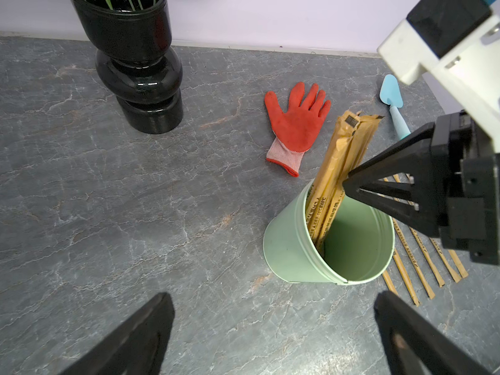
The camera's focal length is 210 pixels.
Q1. If you want to line up with the red glove at <295, 125>, is it a left or a right move? Tell me briefly.
A1. Right, as far as I can tell.

Q2. How far forward until the jaws are level with the red glove at <295, 125> in m? Tell me briefly.
A2. Still 0.371 metres.

